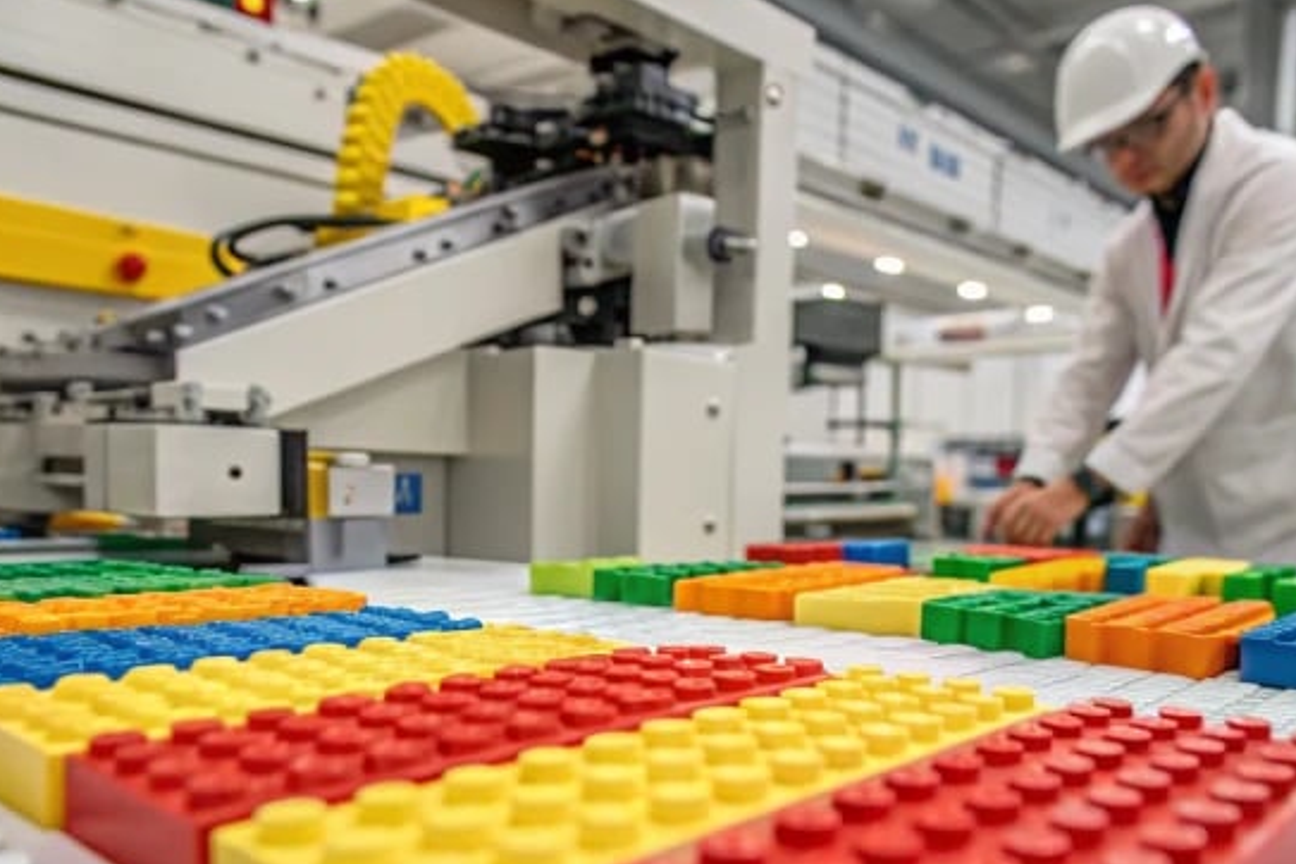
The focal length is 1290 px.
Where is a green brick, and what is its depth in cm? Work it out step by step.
Pixel: (1008, 619)
Endpoints: (922, 624), (1118, 597)
Size in pixels = √((1118 − 922)² + (624 − 597)²) = 198 px
Physical size ≈ 10.0 cm
Depth = focal length × physical size ÷ size in pixels = 1290 × 10.0 ÷ 198 = 65.2 cm
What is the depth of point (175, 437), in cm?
78.5
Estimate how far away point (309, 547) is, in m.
0.91
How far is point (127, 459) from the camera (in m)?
0.80
